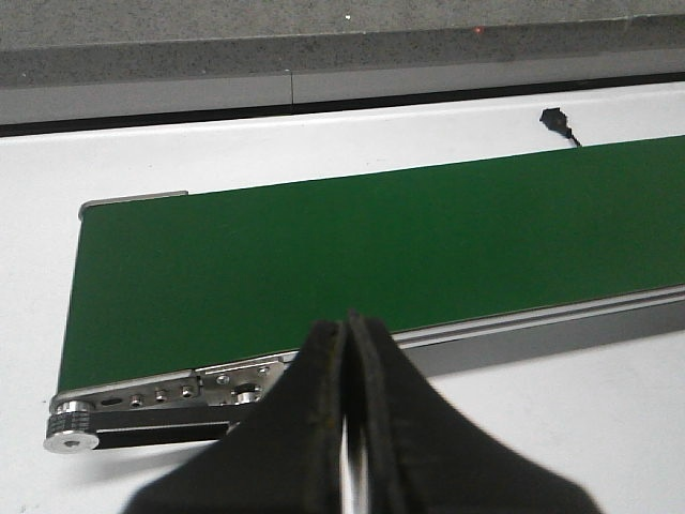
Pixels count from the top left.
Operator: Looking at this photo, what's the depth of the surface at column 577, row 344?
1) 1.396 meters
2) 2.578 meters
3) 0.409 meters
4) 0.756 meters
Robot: 3) 0.409 meters
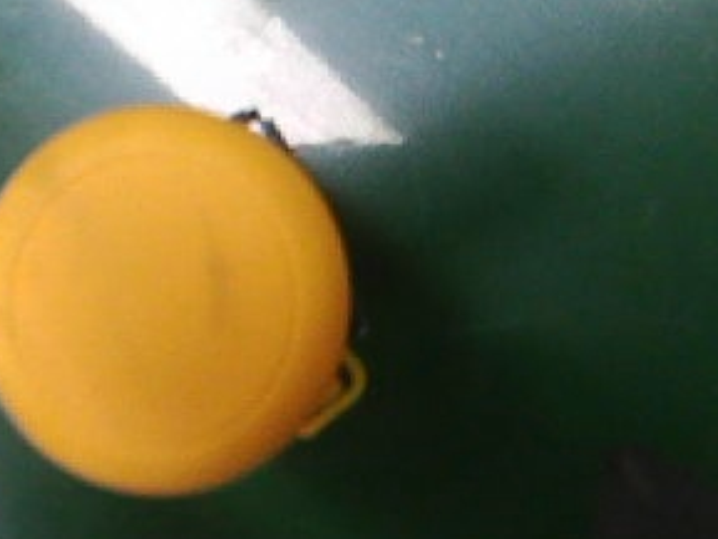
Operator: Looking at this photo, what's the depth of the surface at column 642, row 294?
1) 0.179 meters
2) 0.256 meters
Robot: 1) 0.179 meters
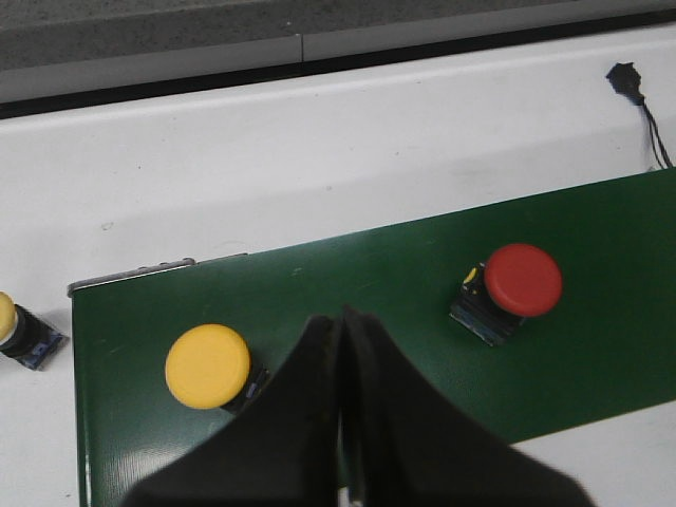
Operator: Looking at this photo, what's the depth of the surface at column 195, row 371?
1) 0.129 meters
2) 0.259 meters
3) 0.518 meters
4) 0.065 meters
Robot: 2) 0.259 meters
